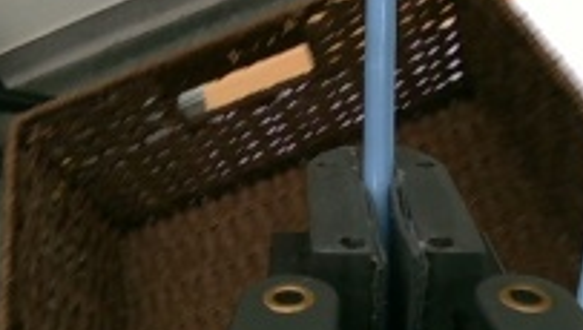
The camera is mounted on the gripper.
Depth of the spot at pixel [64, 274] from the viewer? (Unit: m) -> approx. 0.326 m
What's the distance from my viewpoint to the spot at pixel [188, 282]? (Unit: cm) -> approx. 38.2 cm
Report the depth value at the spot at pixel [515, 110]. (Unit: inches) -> approx. 12.8 in
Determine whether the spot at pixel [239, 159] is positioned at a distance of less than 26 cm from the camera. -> no
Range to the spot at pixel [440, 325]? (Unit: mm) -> approx. 79 mm
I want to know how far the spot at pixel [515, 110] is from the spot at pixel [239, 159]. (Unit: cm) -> approx. 17.0 cm
